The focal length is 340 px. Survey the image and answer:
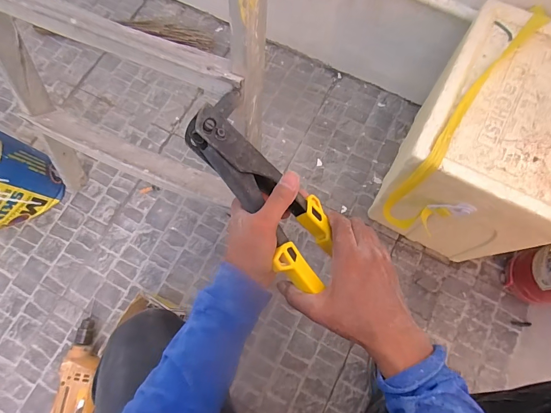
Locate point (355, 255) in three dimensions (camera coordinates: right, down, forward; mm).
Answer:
(78, 48, 337)

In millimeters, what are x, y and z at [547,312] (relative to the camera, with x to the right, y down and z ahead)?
(558, 219, 705)

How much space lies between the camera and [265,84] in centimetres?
91.7

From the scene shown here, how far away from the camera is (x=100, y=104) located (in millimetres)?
902

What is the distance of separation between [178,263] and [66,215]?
301 mm

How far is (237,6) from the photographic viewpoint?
0.983ft

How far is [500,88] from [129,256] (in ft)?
2.54

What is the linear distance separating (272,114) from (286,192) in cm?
60.0

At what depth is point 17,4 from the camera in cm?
39.0

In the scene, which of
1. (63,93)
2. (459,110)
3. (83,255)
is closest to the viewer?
(459,110)

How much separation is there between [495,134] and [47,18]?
1.910ft

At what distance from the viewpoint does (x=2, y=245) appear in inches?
31.55

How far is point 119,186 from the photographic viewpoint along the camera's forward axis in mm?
833

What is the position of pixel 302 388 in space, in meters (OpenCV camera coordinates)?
(0.055, 0.368, 0.691)

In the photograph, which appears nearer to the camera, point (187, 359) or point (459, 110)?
point (187, 359)

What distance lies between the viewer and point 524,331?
703 mm

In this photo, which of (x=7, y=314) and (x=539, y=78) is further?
(x=7, y=314)

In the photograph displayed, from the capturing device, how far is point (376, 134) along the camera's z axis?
2.802 feet

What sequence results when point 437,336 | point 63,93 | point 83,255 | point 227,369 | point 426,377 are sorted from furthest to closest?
point 63,93 > point 83,255 > point 437,336 > point 227,369 > point 426,377

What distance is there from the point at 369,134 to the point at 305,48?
0.28 m

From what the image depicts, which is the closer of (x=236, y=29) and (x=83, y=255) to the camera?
(x=236, y=29)

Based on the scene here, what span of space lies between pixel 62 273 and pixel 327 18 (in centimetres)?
83.2

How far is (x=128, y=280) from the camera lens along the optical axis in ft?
2.51
